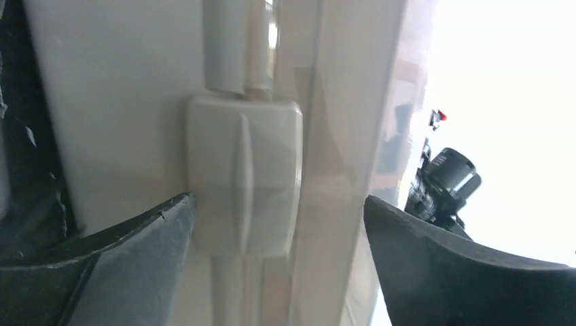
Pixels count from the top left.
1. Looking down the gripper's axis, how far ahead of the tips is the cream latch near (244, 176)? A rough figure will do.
The cream latch near (244, 176) is 1 cm ahead.
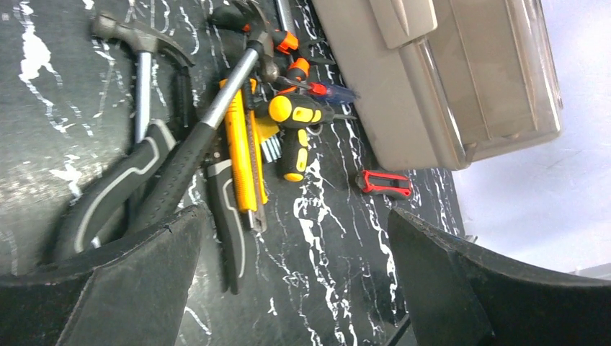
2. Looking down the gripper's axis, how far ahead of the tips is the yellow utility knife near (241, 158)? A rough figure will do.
The yellow utility knife near (241, 158) is 9 cm ahead.
